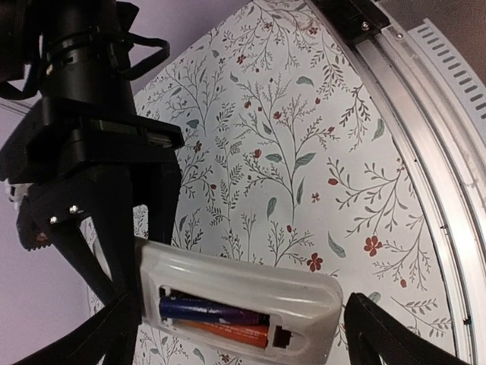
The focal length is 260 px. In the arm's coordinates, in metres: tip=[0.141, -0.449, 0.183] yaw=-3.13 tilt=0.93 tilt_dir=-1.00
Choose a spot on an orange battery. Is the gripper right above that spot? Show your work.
Orange battery: at (250, 334)
Going straight down, the gripper lands at: (241, 312)
Offset right in the picture ≈ 0.001 m
Offset up in the picture ≈ -0.011 m
Picture right, in the arm's axes = (cos(yaw), sin(yaw)) = (cos(-3.13), sin(-3.13)) = (-1.000, -0.012)
Picture up, in the arm's axes = (-sin(yaw), cos(yaw)) = (0.012, -1.000)
Move = offset right * picture right + offset up * picture up = 0.001 * (-1.000, -0.012) + (-0.011) * (0.012, -1.000) = (-0.001, 0.011) m
New position = tip + move = (0.141, -0.449) + (-0.001, 0.011) = (0.140, -0.438) m
Distance to move = sqrt((-0.001)^2 + 0.011^2) = 0.011 m
Lined up (within 0.02 m)? 0.011 < 0.02, so yes
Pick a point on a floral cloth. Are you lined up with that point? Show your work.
Floral cloth: at (296, 180)
Going straight down, the gripper lands at: (241, 312)
Offset right in the picture ≈ -0.049 m, ignoring height (the point only appears right of the landing spot because of the viewpoint)
Offset up in the picture ≈ 0.110 m
Picture right, in the arm's axes = (cos(yaw), sin(yaw)) = (cos(-3.13), sin(-3.13)) = (-1.000, -0.012)
Picture up, in the arm's axes = (-sin(yaw), cos(yaw)) = (0.012, -1.000)
Move = offset right * picture right + offset up * picture up = -0.049 * (-1.000, -0.012) + 0.110 * (0.012, -1.000) = (0.050, -0.109) m
New position = tip + move = (0.141, -0.449) + (0.050, -0.109) = (0.191, -0.558) m
Distance to move = sqrt(0.050^2 + (-0.109)^2) = 0.120 m
Lined up (within 0.02 m)? 0.120 >= 0.02, so no
